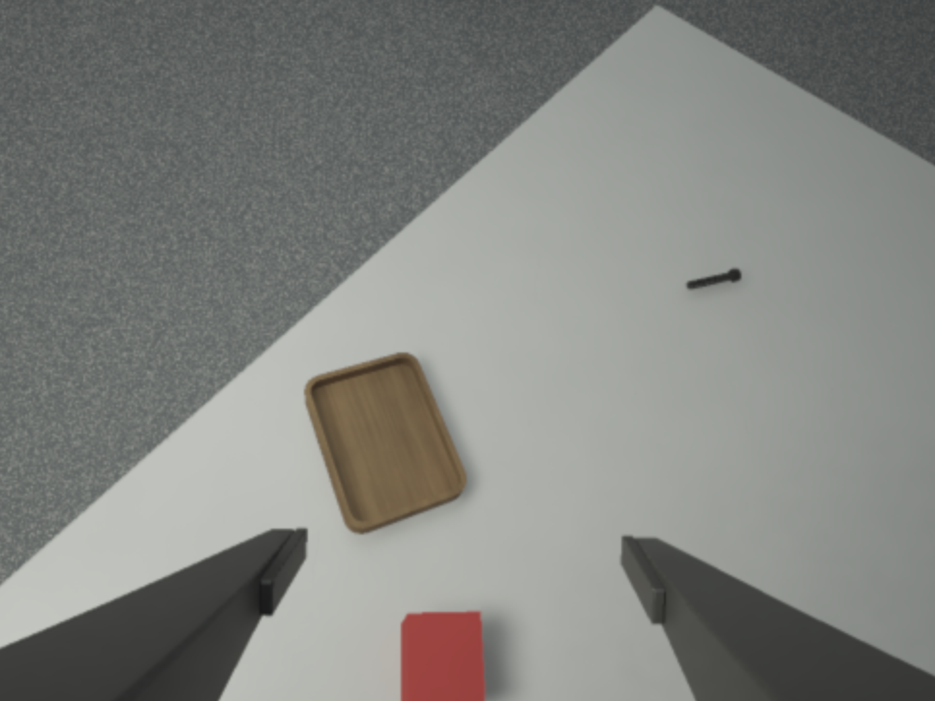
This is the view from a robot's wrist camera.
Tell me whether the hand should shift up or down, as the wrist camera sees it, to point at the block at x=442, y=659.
down
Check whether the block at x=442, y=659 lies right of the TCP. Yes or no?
no
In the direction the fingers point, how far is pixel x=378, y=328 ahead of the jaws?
approximately 15 inches
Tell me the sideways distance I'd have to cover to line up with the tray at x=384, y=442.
left 2 inches
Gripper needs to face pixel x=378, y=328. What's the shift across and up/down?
left 3 inches and up 1 inch
